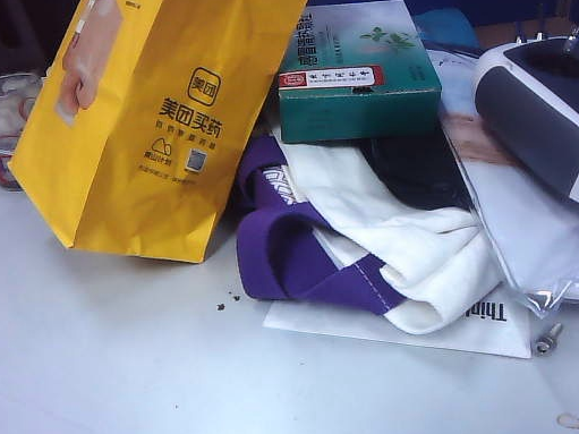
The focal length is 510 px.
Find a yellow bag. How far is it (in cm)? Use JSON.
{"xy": [135, 135], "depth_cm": 30.0}
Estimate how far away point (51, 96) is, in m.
0.367
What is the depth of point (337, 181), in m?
0.349
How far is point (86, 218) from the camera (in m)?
0.304
